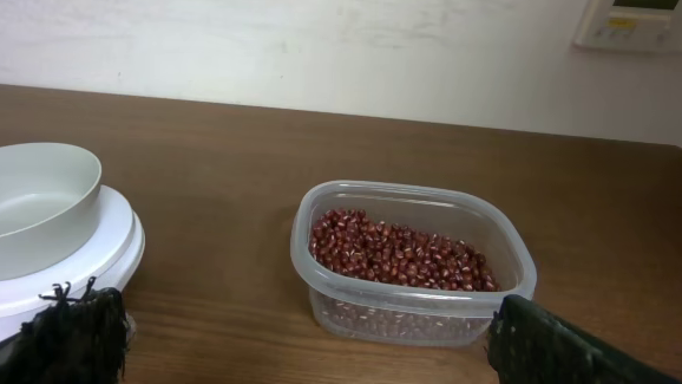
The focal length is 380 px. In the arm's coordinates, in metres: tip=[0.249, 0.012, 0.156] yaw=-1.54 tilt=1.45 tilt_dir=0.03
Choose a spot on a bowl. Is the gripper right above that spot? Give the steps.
Bowl: pixel (19, 189)
Going straight down, the gripper lands: below the picture
Offset right in the picture ≈ -0.239 m
Offset up in the picture ≈ 0.194 m
Picture right, in the arm's axes = (cos(yaw), sin(yaw)) = (cos(-1.54), sin(-1.54)) = (0.031, -1.000)
Picture up, in the arm's axes = (-sin(yaw), cos(yaw)) = (1.000, 0.031)
Move = offset right × picture right + offset up × picture up = -0.239 × (0.031, -1.000) + 0.194 × (1.000, 0.031) = (0.187, 0.245) m
Goal = tip + move = (0.249, 0.012) + (0.187, 0.245) = (0.436, 0.257) m
Distance to move = √(0.187² + 0.245²) = 0.308 m
Lined up (within 0.02 m)? 0.308 ≥ 0.02, so no
